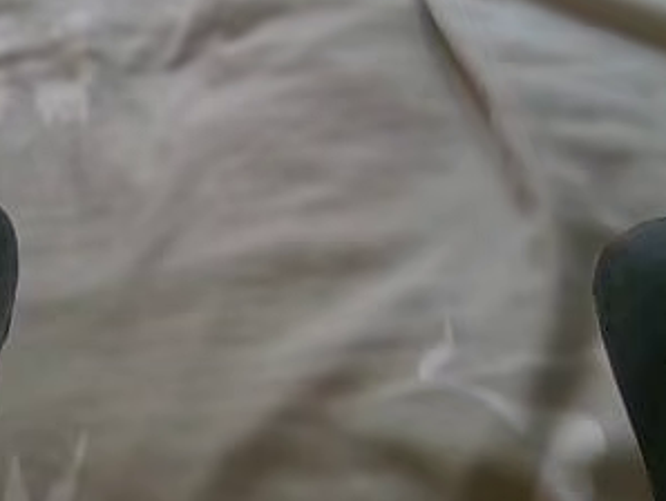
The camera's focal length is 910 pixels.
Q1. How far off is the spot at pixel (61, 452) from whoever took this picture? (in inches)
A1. The spot at pixel (61, 452) appears at a camera distance of 12.9 in.

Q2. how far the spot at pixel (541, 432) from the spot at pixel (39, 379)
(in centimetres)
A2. The distance from the spot at pixel (541, 432) to the spot at pixel (39, 379) is 18.8 cm.

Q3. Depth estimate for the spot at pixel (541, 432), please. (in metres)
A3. The spot at pixel (541, 432) is at a depth of 0.295 m.

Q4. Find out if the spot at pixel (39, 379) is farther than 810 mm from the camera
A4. no

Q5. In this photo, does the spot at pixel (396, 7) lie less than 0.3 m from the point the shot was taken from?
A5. no

